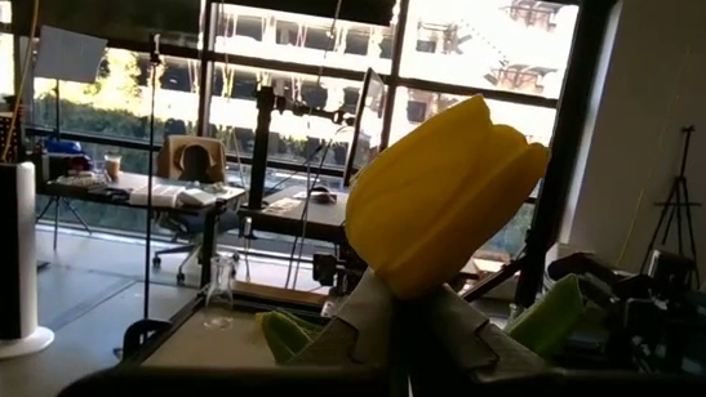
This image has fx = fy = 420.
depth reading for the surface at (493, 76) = 3.63 meters
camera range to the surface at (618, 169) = 3.42 meters
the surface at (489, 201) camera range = 0.08 meters
